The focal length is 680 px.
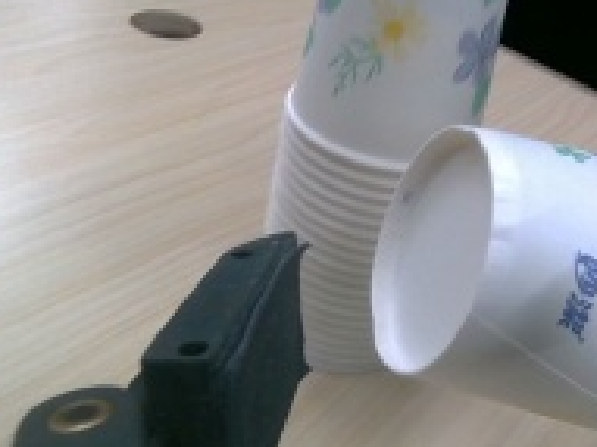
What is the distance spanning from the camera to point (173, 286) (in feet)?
1.00

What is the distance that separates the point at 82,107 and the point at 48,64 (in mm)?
53

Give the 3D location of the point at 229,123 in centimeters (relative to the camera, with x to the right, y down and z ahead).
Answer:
(-3.9, -6.0, 42.2)

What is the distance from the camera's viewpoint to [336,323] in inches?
10.30

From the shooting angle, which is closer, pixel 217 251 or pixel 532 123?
pixel 217 251

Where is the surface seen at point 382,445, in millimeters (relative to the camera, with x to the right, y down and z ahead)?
(32, 84, 253)

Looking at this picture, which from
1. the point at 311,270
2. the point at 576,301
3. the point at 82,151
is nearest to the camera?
the point at 576,301

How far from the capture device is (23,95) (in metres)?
0.41

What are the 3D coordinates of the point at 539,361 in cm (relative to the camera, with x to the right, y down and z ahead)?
(5.2, 3.0, 14.1)

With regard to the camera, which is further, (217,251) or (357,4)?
(217,251)

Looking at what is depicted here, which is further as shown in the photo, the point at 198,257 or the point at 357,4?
the point at 198,257

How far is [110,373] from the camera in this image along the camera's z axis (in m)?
0.27

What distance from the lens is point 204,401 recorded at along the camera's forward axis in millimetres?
70

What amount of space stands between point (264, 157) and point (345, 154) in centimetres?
17.9

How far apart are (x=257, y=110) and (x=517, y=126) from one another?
0.628 ft

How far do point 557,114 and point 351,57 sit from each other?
0.37 m

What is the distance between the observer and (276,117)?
0.43 meters

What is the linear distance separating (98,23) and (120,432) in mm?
475

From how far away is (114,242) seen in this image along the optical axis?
323 millimetres

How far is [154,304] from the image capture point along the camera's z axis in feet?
0.97

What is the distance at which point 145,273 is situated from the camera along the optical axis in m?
0.31

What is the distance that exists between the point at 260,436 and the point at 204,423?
14 millimetres

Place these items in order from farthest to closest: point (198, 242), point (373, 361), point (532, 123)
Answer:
point (532, 123), point (198, 242), point (373, 361)
